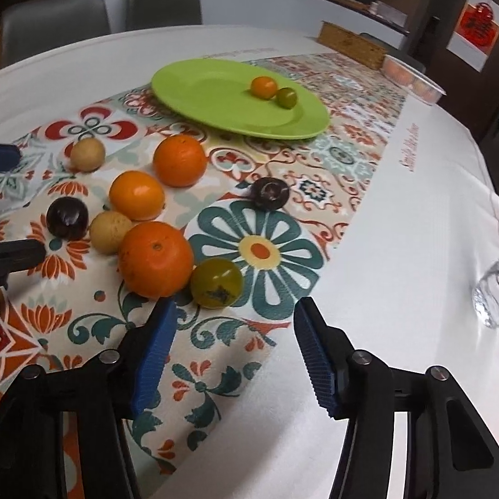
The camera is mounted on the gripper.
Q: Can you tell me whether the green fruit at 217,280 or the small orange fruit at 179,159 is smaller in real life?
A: green fruit
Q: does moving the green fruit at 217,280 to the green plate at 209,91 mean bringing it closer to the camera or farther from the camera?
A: farther
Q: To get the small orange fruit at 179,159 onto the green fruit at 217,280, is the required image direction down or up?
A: down
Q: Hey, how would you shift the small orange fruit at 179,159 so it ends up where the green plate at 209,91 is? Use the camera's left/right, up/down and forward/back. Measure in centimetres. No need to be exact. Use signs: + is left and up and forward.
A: -1, +12, +13
